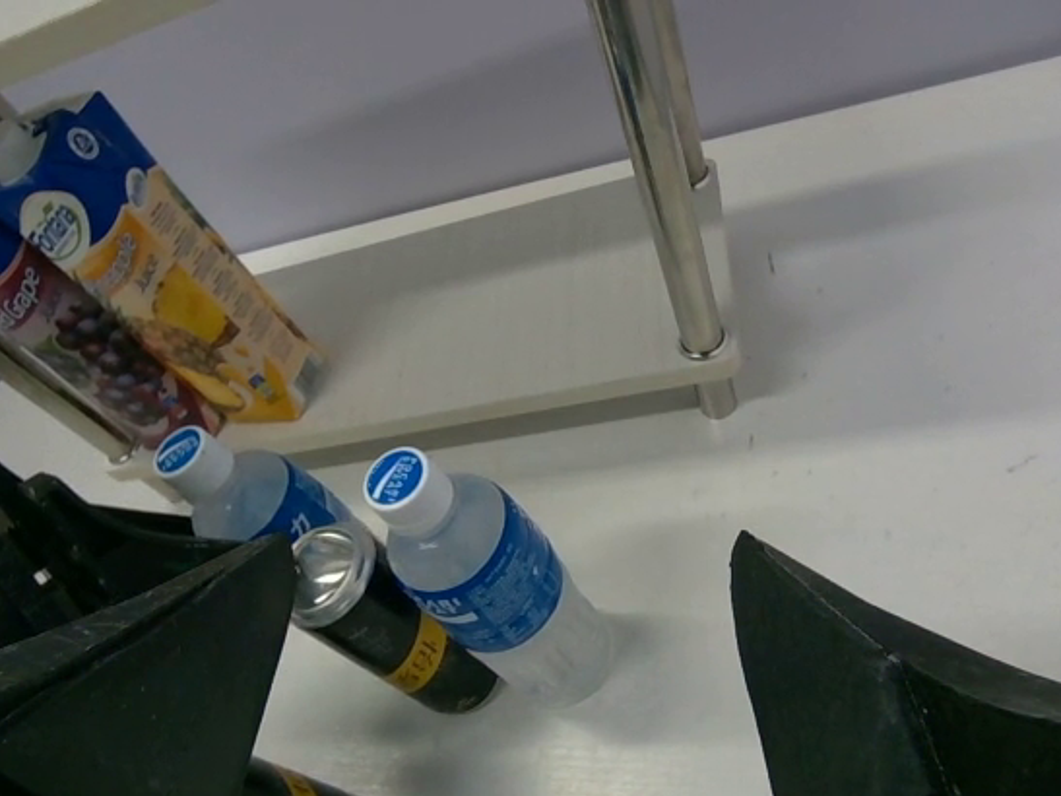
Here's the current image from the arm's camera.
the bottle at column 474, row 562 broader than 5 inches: no
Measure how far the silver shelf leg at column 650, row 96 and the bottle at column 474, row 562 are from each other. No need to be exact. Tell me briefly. approx 8 inches
